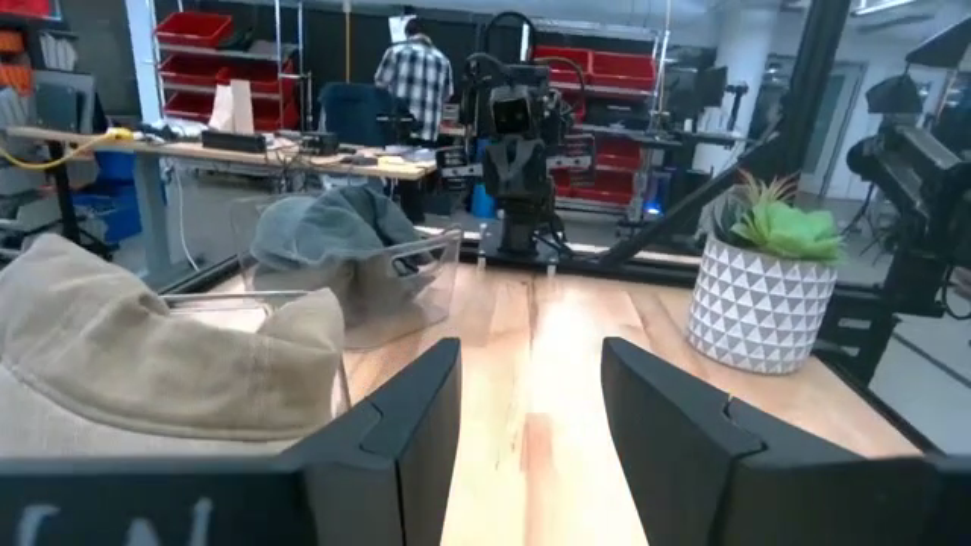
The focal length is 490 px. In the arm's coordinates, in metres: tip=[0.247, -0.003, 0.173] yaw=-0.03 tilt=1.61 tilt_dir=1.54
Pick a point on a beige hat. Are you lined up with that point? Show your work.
Beige hat: at (132, 381)
Where the gripper would land if it went straight down: below the image
Error right in the image: about -0.152 m
Error up in the image: about 0.080 m
Image right, in the arm's axes = (cos(yaw), sin(yaw)) = (cos(-0.03), sin(-0.03)) = (1.000, -0.030)
Image up, in the arm's axes = (-sin(yaw), cos(yaw)) = (0.030, 1.000)
Move = error right * image right + error up * image up = -0.152 * (1.000, -0.030) + 0.080 * (0.030, 1.000) = (-0.150, 0.085) m
New position = tip + move = (0.247, -0.003) + (-0.150, 0.085) = (0.097, 0.082) m
Distance to move = sqrt((-0.150)^2 + 0.085^2) = 0.172 m
Lined up (within 0.02 m)? 0.172 >= 0.02, so no
